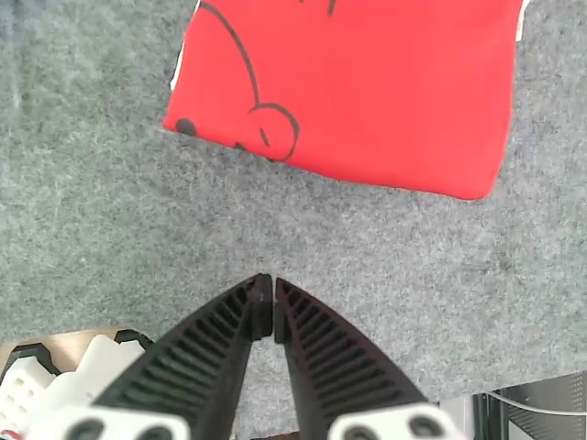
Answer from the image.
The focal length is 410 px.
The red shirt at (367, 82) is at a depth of 18 cm.
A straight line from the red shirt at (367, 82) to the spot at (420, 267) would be 16 cm long.
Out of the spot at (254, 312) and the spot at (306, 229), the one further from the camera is the spot at (306, 229).
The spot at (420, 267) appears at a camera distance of 29 cm.
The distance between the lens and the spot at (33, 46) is 21 cm.
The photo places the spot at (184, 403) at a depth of 8 cm.
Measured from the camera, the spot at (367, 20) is 18 cm away.
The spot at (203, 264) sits 25 cm from the camera.
